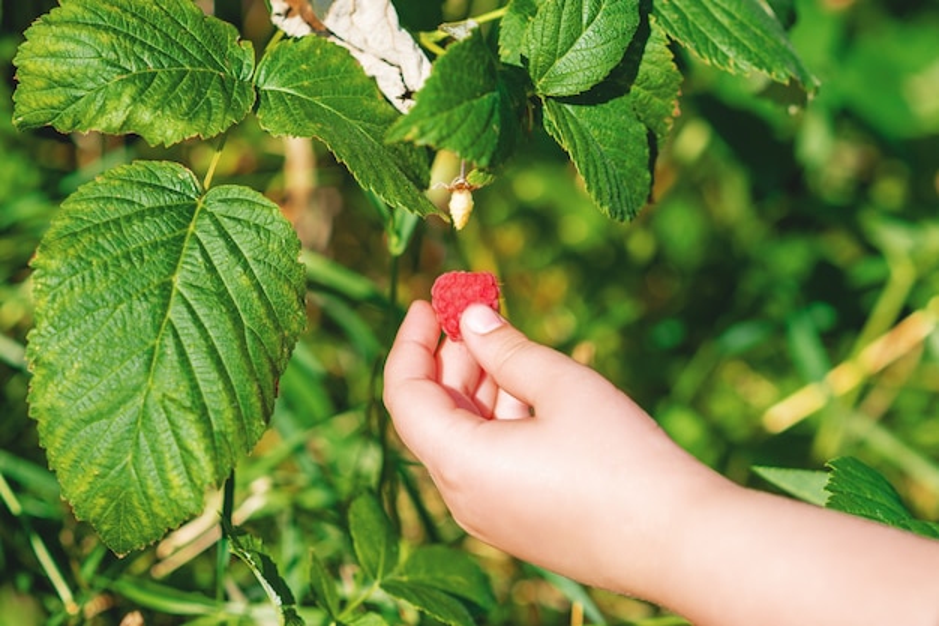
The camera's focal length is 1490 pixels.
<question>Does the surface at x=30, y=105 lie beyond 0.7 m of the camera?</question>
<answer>No.</answer>
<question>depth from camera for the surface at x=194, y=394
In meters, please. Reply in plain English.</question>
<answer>From the viewpoint of this photo, the surface at x=194, y=394 is 0.354 m away.</answer>
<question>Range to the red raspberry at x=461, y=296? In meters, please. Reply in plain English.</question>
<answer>By my estimate, the red raspberry at x=461, y=296 is 0.391 m from the camera.</answer>
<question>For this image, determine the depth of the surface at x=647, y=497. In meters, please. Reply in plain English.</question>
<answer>The surface at x=647, y=497 has a depth from the camera of 0.346 m.</answer>
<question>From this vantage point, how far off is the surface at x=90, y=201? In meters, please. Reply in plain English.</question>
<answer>From where the picture was taken, the surface at x=90, y=201 is about 0.364 m away.</answer>
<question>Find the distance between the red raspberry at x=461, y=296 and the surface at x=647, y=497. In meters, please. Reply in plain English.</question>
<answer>The Euclidean distance from the red raspberry at x=461, y=296 to the surface at x=647, y=497 measures 0.078 m.</answer>
